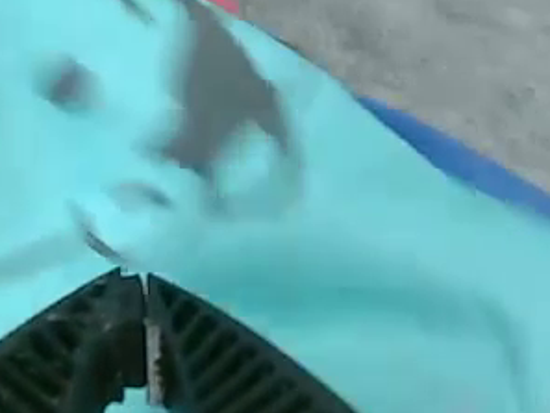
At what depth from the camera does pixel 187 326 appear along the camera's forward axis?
0.398 ft

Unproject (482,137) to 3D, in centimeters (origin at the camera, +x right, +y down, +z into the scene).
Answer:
(6.6, -2.2, 27.6)

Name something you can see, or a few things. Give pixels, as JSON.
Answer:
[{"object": "blue shirt", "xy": [450, 152]}]

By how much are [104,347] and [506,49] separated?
199mm

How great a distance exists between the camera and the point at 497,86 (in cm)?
27.6

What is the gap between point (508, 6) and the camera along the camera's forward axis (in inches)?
10.71

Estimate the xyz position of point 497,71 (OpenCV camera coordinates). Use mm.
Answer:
(70, -43, 275)

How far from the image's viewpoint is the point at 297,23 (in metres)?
0.243

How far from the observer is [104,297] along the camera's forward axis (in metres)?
0.125

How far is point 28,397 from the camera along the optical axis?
0.102 metres

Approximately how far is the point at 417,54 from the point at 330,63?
30 mm

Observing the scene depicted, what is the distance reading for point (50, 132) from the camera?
0.157m

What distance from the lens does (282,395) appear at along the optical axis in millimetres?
108

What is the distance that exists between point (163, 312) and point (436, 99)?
0.164 m
